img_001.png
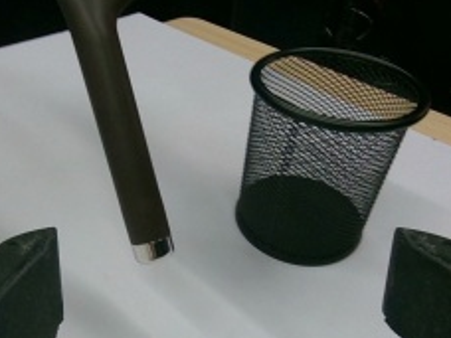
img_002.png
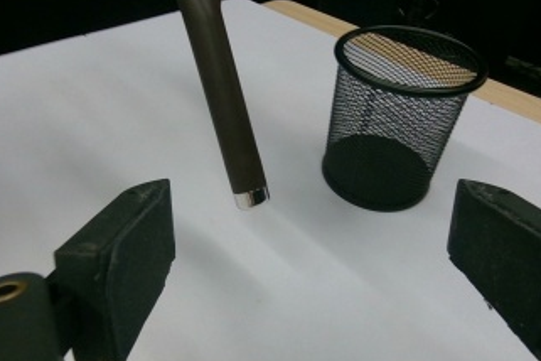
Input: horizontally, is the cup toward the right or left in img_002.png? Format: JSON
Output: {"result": "right"}
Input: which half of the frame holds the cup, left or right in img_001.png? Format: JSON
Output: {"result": "right"}
